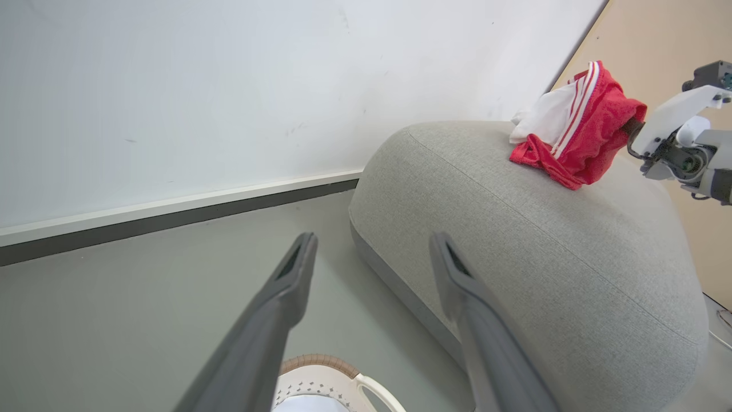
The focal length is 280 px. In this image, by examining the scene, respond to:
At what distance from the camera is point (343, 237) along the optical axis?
2.347 feet

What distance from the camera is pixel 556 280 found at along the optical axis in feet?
1.136

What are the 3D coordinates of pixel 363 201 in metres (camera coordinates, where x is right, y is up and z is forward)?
(-0.006, 0.033, 0.545)

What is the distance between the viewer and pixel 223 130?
51.1 centimetres

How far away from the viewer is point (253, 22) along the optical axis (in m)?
0.429

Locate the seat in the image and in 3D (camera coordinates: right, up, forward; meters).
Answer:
(514, 257), at (0.199, -0.053, 0.372)

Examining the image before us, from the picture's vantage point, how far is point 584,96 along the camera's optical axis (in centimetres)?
37.9

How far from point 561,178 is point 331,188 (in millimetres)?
570

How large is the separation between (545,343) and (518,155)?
277 millimetres

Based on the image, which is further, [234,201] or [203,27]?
[234,201]

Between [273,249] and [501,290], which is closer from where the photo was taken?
[501,290]

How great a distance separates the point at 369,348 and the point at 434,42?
74.1 cm

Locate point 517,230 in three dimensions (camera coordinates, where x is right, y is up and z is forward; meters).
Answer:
(0.204, -0.017, 0.376)

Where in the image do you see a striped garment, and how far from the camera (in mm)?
(583, 143), 390 mm

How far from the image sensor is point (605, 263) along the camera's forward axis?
33.8 cm

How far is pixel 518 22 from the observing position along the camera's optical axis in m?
0.885

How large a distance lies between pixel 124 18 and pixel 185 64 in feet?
0.283

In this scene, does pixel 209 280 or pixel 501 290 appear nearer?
pixel 501 290

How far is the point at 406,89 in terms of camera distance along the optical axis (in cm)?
76.4
